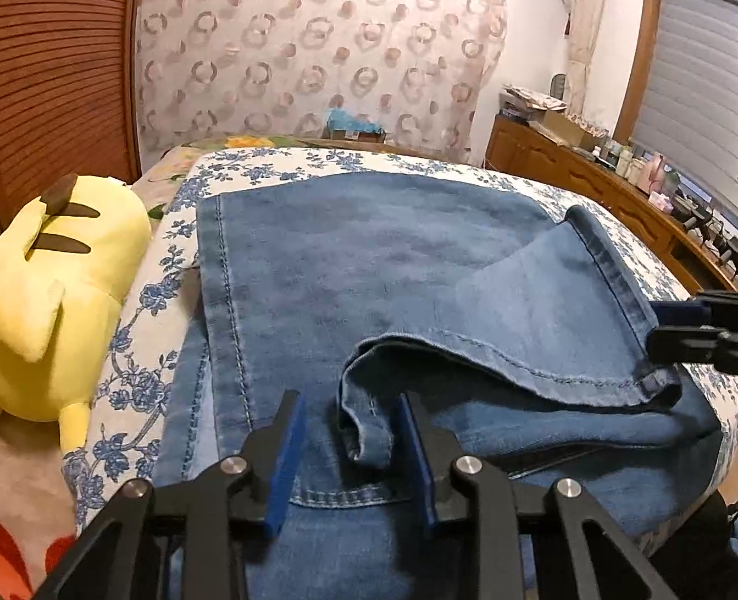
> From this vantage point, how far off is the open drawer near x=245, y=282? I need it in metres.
not in this picture
